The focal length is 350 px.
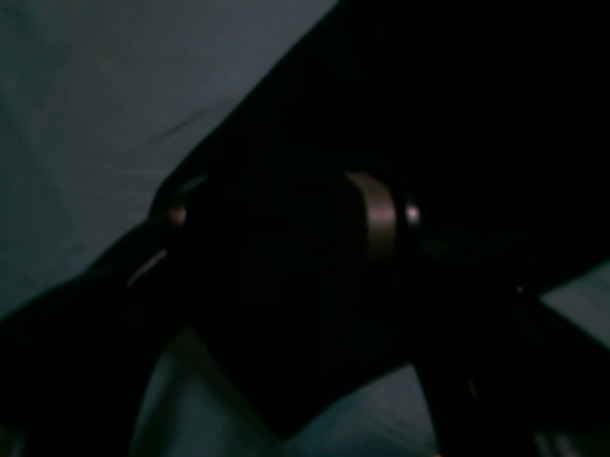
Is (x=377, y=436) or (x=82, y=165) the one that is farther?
(x=82, y=165)

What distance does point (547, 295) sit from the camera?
0.148m

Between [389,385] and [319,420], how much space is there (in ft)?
0.137

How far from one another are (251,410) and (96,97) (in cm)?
21.6

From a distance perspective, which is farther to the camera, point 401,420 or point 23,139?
point 23,139

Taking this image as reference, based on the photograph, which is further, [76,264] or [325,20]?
[76,264]

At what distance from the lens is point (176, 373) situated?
0.204 metres

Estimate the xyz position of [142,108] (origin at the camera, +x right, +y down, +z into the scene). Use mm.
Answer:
(-99, -73, 208)

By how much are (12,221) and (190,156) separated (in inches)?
6.23

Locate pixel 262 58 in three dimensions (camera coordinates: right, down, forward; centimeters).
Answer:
(-2.3, -9.1, 18.4)

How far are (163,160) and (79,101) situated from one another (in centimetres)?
8.0

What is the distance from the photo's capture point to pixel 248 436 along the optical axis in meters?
0.191

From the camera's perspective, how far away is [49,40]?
0.753ft

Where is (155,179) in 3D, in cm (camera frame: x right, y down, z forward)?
(-9.1, -2.9, 20.6)

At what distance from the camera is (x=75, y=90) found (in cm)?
22.4

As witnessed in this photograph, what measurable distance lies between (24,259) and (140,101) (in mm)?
146

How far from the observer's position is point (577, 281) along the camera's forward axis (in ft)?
0.476

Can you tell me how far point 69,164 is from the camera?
226 millimetres

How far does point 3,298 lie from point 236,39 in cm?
25.1

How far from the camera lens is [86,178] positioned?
22.2 centimetres

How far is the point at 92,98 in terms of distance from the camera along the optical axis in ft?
0.720
